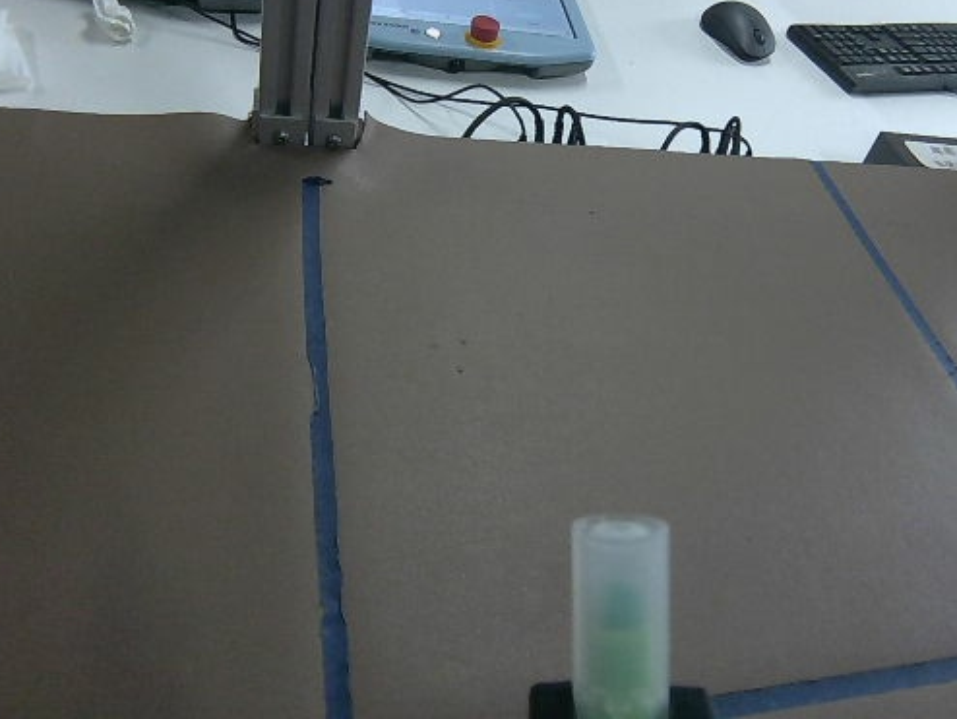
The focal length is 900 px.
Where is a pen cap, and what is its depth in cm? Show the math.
Location: (620, 553)
Edges: (574, 617), (667, 617)
Size in the image = 667 - 574 = 93 px
True size ≈ 1.6 cm
Distance from the camera = focal length * true size / size in the image = 900 * 1.6 / 93 = 15.5 cm
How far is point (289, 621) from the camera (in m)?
0.364
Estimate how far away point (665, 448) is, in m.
0.478
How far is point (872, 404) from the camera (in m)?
0.543
